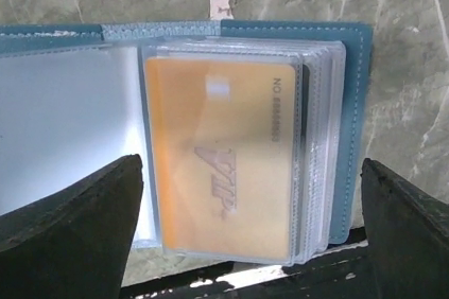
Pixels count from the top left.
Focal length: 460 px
**need width of the orange-gold card @ (222,102)**
~5.4 cm

**depth from camera for the orange-gold card @ (222,102)**
~16.6 cm

